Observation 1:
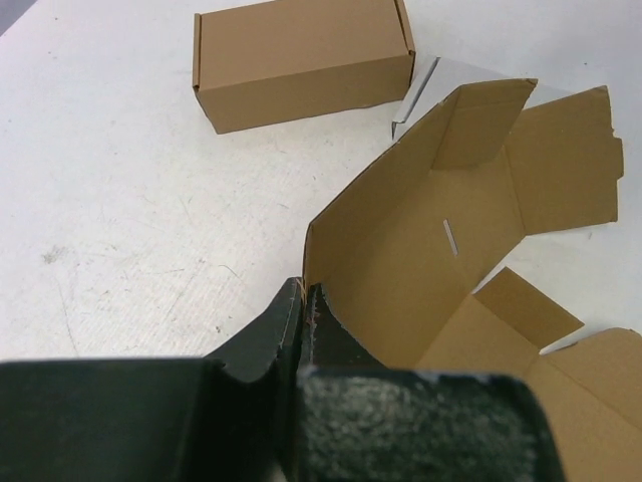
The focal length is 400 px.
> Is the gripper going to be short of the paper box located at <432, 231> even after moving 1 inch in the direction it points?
Yes
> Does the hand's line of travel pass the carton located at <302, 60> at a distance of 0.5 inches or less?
No
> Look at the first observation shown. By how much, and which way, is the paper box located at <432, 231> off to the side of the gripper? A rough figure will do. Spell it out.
Right: three inches
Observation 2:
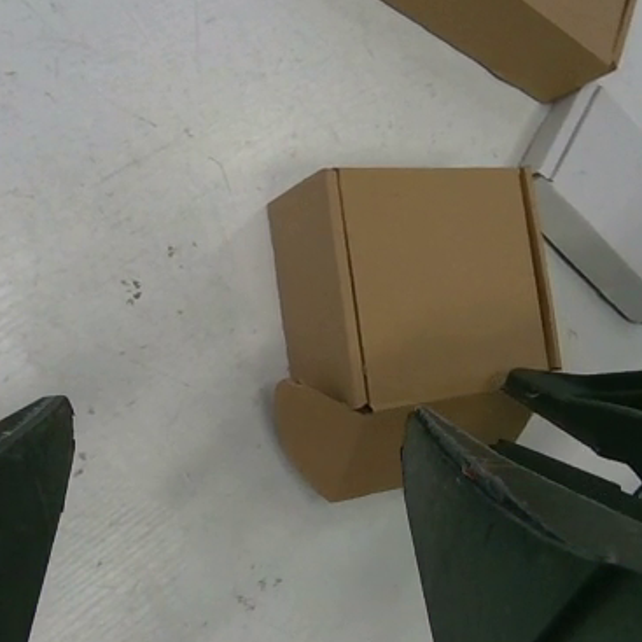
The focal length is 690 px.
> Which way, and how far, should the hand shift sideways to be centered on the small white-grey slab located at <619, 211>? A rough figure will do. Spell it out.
Right: eight inches
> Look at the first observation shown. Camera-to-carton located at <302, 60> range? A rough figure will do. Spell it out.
Twelve inches
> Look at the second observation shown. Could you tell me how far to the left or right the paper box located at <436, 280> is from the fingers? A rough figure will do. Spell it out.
Right: three inches
